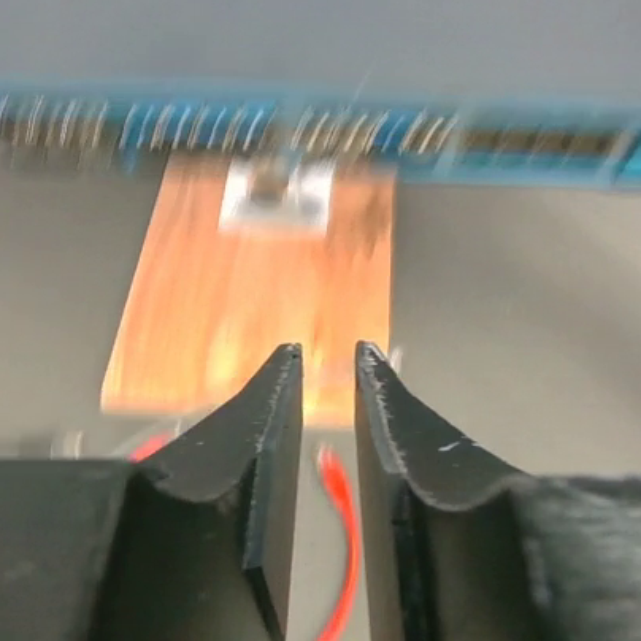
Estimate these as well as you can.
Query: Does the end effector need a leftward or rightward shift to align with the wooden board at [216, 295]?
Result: Left.
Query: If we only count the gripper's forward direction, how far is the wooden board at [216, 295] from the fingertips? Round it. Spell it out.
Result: Twenty-five centimetres.
